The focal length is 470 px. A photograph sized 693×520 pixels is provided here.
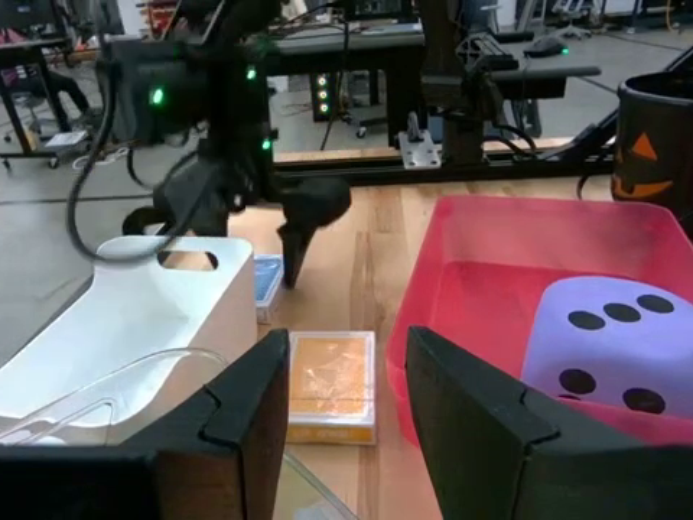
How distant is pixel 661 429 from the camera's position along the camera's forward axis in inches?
8.41

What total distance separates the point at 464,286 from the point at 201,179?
0.252 meters

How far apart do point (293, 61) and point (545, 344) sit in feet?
3.278

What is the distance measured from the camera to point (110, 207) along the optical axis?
9.371 ft

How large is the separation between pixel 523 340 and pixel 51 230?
9.645 feet

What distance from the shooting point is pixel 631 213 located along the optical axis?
0.422 meters

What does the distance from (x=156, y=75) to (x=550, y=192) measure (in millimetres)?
488

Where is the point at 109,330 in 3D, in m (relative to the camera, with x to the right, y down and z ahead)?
(-0.196, 0.058, 0.369)

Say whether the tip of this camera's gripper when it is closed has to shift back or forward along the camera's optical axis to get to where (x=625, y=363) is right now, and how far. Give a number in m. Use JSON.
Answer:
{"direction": "forward", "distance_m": 0.128}

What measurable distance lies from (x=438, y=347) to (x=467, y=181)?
60.0 cm

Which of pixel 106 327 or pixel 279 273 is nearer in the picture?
pixel 106 327

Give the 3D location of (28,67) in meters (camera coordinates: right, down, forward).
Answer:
(-2.445, -1.484, 3.383)

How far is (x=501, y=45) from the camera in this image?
123.7 centimetres

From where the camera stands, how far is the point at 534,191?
61.7cm

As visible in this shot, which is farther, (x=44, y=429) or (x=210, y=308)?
(x=210, y=308)

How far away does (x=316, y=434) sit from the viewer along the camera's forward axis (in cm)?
29.1

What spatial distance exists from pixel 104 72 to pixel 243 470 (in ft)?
1.111

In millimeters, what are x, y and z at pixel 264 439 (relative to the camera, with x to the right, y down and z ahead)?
(-13, 28, 73)

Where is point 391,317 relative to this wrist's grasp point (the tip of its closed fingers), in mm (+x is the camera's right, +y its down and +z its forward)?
(37, 29, 298)

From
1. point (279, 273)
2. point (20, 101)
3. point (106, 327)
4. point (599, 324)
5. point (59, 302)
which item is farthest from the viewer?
point (20, 101)

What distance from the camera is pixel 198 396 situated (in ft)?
0.230

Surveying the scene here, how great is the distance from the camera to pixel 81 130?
3793 mm

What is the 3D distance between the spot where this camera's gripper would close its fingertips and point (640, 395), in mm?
195

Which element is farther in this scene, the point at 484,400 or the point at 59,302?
the point at 59,302

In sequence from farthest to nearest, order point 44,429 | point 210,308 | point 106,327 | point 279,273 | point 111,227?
point 111,227
point 279,273
point 106,327
point 210,308
point 44,429

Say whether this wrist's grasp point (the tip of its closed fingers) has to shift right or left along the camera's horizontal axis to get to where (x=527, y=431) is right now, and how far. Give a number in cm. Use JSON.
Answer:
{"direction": "right", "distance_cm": 2.3}

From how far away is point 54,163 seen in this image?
12.224 feet
